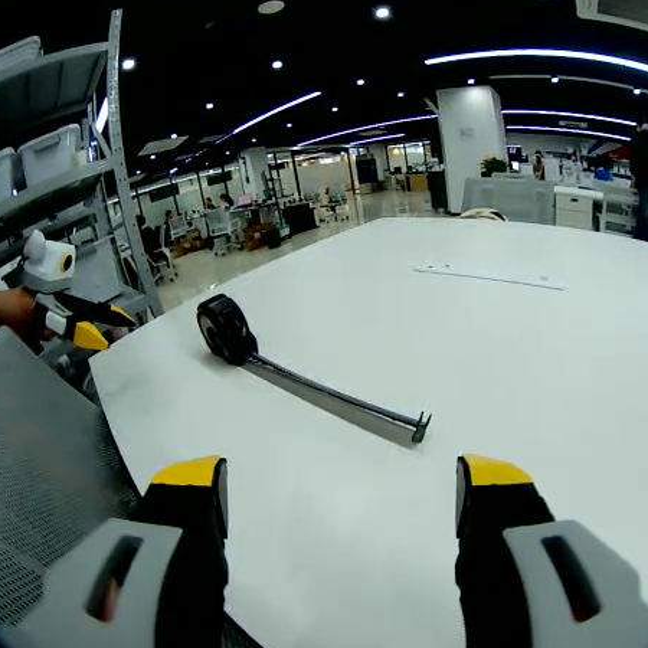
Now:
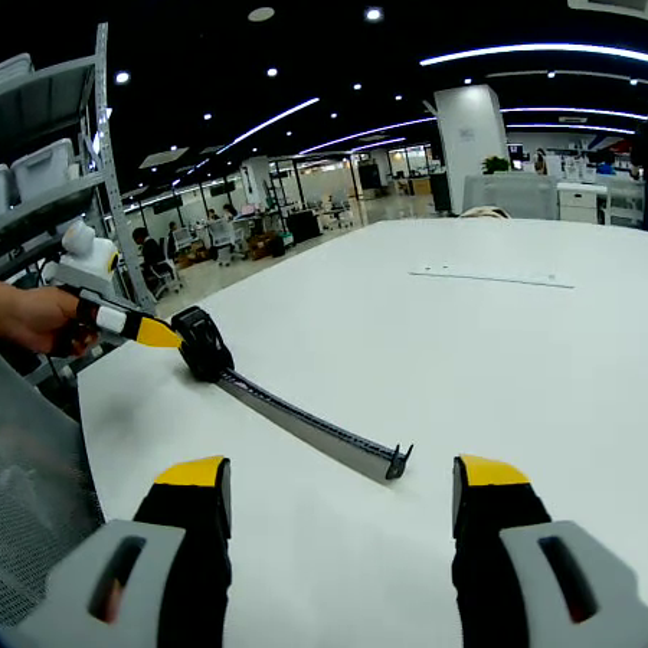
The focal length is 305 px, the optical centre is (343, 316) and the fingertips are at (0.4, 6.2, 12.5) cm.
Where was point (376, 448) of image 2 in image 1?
[398, 419]
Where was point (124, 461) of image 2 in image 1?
[150, 440]
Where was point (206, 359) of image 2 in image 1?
[233, 343]
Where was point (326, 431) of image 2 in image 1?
[351, 406]
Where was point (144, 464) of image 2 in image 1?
[171, 442]
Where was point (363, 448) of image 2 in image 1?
[387, 419]
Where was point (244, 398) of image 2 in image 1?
[272, 379]
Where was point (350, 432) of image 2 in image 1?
[375, 406]
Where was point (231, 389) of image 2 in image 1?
[258, 371]
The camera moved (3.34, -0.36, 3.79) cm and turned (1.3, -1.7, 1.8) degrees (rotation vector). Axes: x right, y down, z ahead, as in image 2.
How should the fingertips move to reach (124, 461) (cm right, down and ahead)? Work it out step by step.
Match in image 1: (150, 440)
Lens distortion: too large to triangulate
Depth by eye ≈ 22.3 cm
Right of the camera ≈ -22.1 cm
Down from the camera ≈ 14.7 cm
From the fingertips = (right, down, depth) − fingertips = (-22.1, 14.7, 22.3) − (0.4, 6.2, 12.5) = (-22.5, 8.5, 9.8) cm
Would closing now pinch that exact spot? no
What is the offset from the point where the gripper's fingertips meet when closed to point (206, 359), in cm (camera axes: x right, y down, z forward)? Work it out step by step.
Match in image 1: (233, 343)
Lens distortion: too large to triangulate
Depth by eye ≈ 32.9 cm
Right of the camera ≈ -16.0 cm
Down from the camera ≈ 5.0 cm
From the fingertips = (right, down, depth) − fingertips = (-16.0, 5.0, 32.9) − (0.4, 6.2, 12.5) = (-16.4, -1.2, 20.4) cm
Would closing now pinch that exact spot? no
